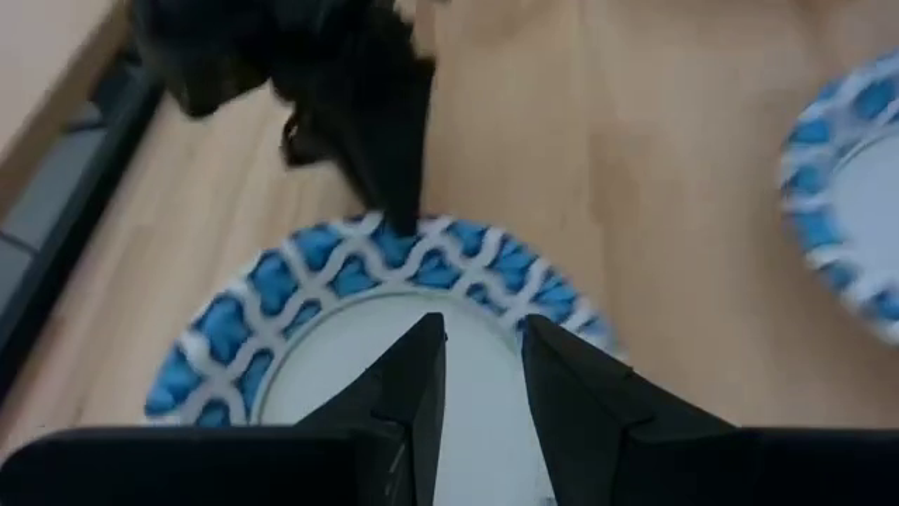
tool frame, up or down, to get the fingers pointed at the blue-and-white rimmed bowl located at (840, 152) Shift up.
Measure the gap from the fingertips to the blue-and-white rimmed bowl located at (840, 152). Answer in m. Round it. 0.22 m, roughly.
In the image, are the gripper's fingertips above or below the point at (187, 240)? The gripper's fingertips appear below the point at (187, 240) in the image.
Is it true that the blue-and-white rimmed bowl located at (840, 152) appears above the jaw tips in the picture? Yes.
